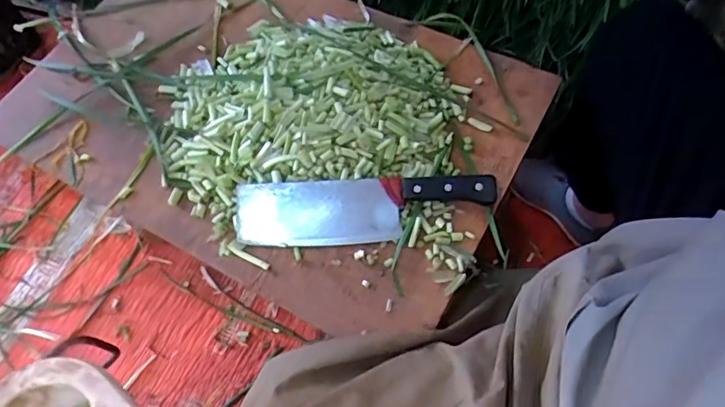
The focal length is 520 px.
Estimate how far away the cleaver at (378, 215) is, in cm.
54.5
